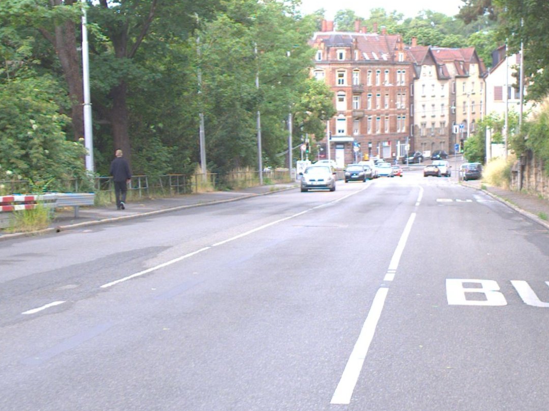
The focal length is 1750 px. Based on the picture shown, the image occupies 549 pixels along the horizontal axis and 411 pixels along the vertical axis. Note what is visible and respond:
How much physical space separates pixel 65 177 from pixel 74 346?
1320 inches

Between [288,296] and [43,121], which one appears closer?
[288,296]

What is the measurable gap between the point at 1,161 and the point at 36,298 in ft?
94.6

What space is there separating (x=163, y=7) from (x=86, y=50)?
8027 mm

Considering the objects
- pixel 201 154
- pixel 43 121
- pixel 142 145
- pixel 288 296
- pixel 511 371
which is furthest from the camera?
pixel 201 154

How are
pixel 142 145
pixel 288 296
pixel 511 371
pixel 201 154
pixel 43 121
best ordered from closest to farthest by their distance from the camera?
1. pixel 511 371
2. pixel 288 296
3. pixel 43 121
4. pixel 142 145
5. pixel 201 154

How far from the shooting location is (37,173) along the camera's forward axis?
1857 inches

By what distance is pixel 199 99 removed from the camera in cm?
7527

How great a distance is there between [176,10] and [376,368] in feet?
172

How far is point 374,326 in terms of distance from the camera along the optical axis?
623 inches

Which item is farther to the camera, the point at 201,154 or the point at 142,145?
the point at 201,154

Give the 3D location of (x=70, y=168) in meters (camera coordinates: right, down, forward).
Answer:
(-5.59, -1.02, 47.86)

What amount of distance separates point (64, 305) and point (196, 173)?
58.7 meters

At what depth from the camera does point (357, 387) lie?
11.6 m

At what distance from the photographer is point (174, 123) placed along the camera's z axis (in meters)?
73.6

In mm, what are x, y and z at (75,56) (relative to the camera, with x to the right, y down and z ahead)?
(-6642, -4949, 58163)

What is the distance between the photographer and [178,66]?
67.7 m

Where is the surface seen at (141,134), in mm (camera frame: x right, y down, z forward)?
(-5025, -2675, 65922)

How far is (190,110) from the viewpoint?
72.5 metres

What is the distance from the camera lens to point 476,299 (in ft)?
63.1

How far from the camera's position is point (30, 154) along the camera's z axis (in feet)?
155

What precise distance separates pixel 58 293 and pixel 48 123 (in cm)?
2824
